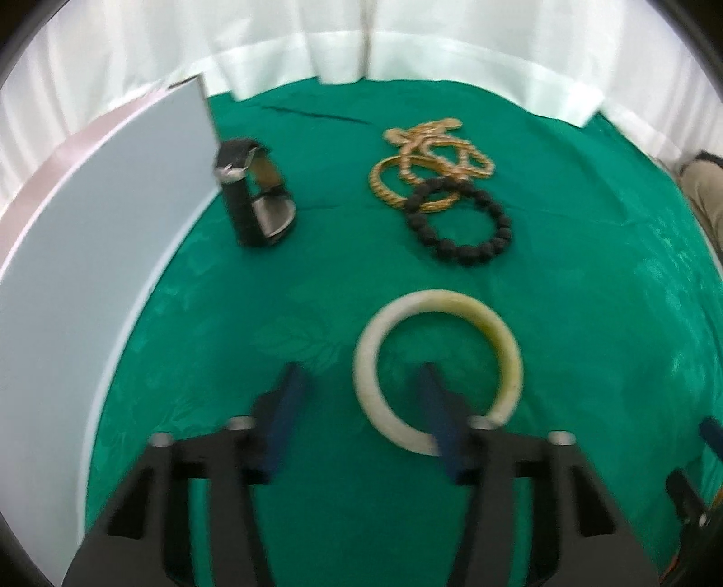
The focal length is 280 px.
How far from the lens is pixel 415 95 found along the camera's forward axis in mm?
291

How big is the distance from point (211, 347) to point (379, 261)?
10.2cm

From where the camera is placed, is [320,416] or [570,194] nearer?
[320,416]

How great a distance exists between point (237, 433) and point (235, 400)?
48 millimetres

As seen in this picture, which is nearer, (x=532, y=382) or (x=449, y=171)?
(x=532, y=382)

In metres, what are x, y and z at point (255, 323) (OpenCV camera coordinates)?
(-0.053, 0.013, 0.135)

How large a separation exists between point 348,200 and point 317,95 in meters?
0.24

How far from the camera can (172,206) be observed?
148 mm

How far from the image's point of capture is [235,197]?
0.401ft

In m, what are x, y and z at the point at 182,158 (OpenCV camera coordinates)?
(-0.117, -0.093, 0.141)

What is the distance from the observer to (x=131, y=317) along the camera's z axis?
13.0cm

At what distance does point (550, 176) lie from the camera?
0.663 ft

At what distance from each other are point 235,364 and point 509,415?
13.0 centimetres

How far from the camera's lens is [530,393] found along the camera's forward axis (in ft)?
0.36

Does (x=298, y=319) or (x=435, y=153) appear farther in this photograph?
(x=435, y=153)

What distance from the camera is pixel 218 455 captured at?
63mm

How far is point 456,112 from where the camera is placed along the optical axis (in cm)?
26.5
